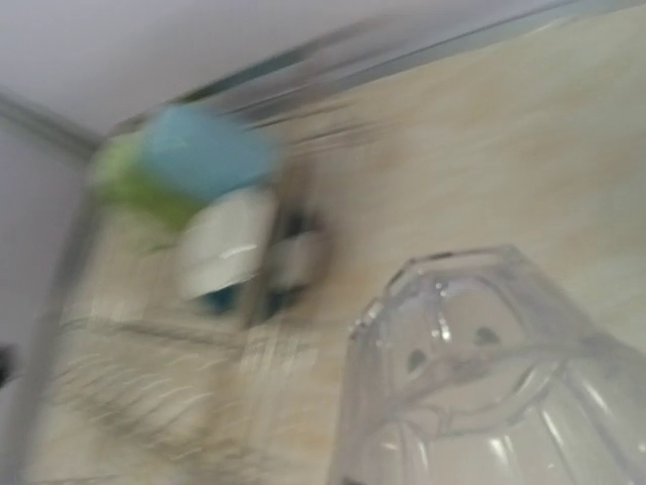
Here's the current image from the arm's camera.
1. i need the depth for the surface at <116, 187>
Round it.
44 centimeters
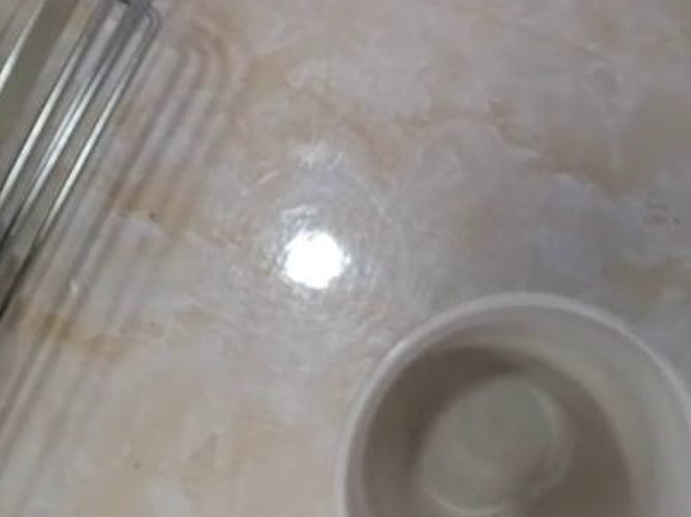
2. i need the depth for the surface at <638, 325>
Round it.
28 centimeters
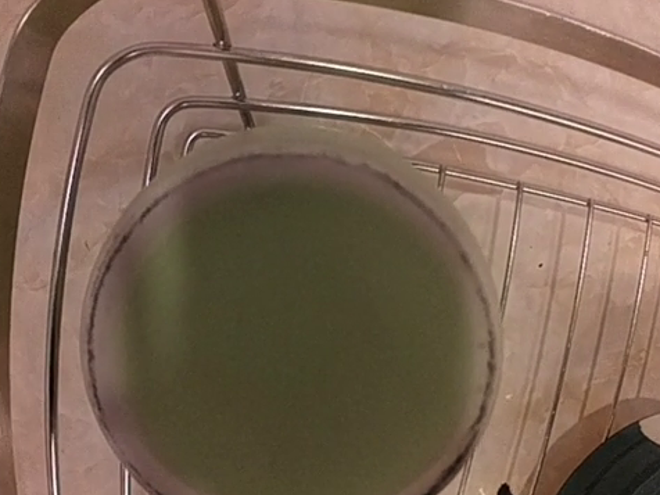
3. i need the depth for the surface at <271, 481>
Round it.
6 centimeters
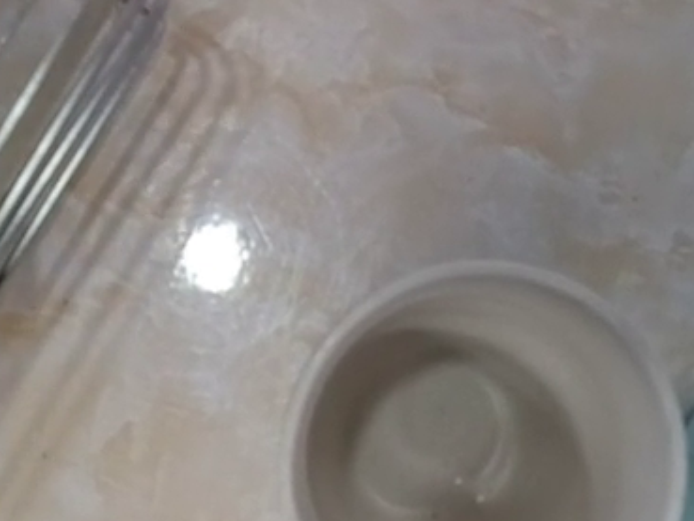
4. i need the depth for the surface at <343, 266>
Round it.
29 centimeters
